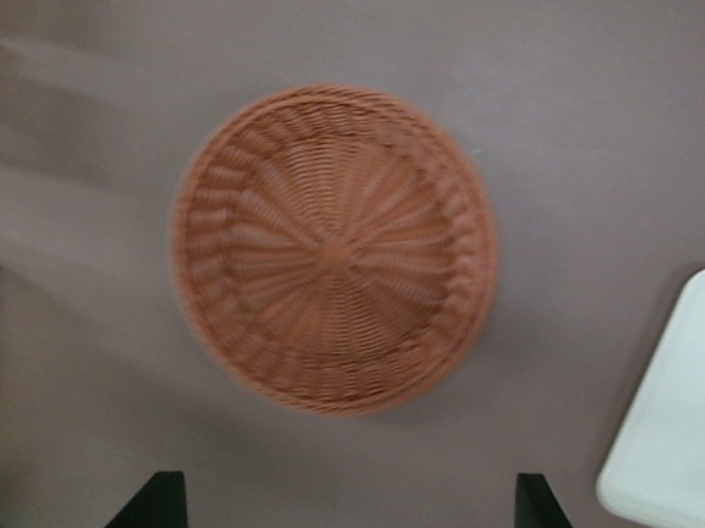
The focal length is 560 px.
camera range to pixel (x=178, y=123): 56.4 centimeters
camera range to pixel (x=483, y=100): 50.9 centimeters
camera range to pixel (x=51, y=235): 60.5 centimeters
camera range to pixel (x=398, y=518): 57.9 centimeters
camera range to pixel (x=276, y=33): 53.6 centimeters
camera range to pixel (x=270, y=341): 56.0 centimeters
